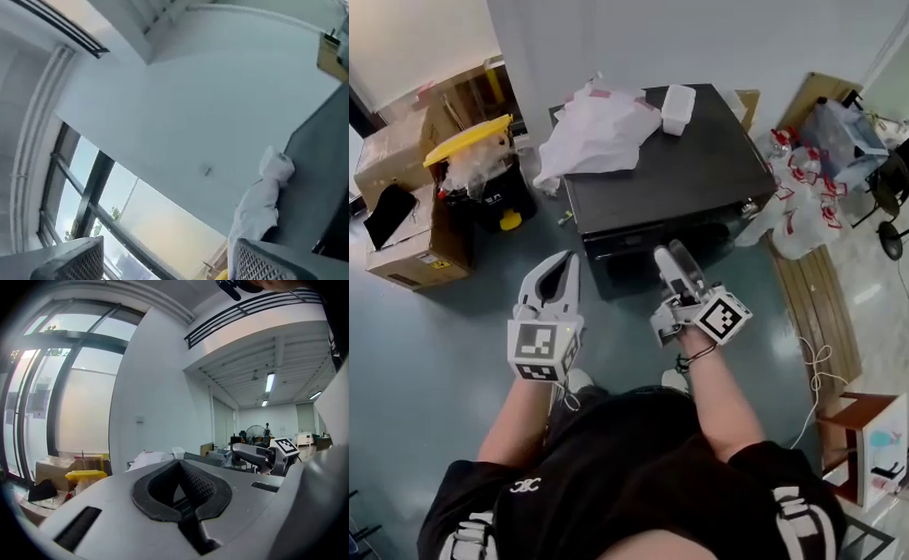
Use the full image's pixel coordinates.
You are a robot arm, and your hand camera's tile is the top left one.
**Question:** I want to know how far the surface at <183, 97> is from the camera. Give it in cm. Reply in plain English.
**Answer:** The depth of the surface at <183, 97> is 133.1 centimeters.

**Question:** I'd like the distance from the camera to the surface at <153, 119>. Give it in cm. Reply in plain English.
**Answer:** In camera coordinates, the surface at <153, 119> has a depth of 138.8 centimeters.

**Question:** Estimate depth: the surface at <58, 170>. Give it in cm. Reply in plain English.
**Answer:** Relative to the camera, the surface at <58, 170> sits at a depth of 247.0 centimeters.

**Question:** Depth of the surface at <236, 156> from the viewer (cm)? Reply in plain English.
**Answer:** From the viewpoint of this photo, the surface at <236, 156> is 102.4 centimeters away.

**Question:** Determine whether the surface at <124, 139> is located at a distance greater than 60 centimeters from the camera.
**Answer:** yes

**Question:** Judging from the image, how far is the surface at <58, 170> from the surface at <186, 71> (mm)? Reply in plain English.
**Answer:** The surface at <58, 170> and the surface at <186, 71> are 3103 millimeters apart.

